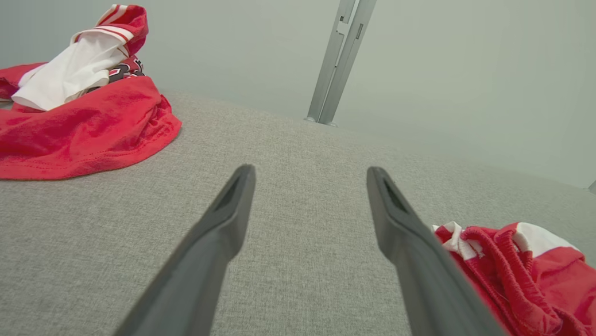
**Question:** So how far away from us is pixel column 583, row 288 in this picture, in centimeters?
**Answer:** I'd say 22.1 cm.

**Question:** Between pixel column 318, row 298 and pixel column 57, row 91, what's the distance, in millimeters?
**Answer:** 328 mm or so.

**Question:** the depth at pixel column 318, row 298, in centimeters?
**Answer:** That's 20.3 cm.

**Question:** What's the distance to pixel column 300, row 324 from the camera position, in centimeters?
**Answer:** The depth is 18.7 cm.

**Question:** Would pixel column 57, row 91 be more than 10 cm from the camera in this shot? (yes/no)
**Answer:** Yes

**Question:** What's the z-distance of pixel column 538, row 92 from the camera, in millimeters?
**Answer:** Approximately 735 mm.

